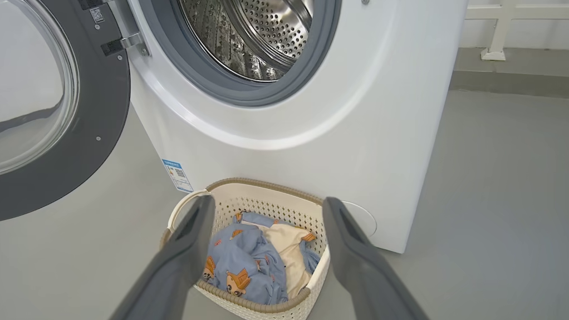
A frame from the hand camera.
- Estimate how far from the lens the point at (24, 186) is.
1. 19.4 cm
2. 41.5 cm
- 2. 41.5 cm
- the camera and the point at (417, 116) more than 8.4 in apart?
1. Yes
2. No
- 1. Yes
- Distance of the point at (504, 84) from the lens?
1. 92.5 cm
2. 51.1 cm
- 1. 92.5 cm
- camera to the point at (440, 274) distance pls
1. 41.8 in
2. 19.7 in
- 2. 19.7 in
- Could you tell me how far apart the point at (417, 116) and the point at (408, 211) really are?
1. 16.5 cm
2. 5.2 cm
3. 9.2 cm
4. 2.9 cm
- 1. 16.5 cm
